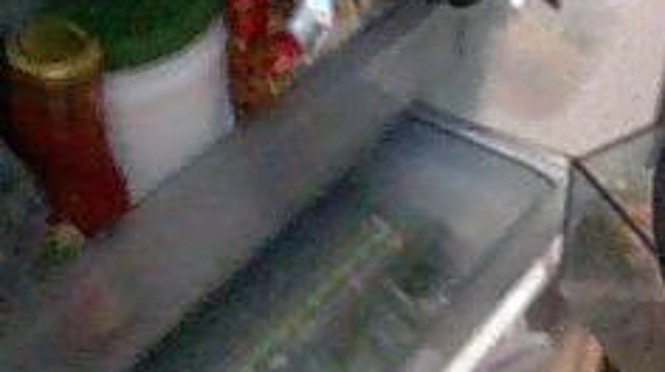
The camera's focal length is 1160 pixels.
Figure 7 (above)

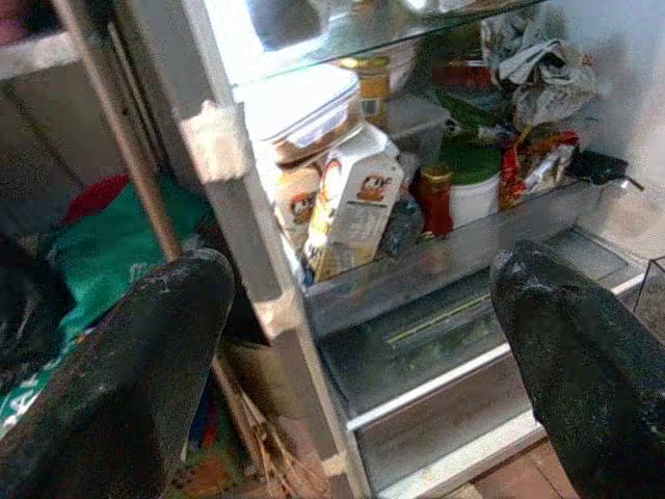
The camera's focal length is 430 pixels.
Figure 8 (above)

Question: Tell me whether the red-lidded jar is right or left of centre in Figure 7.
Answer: left

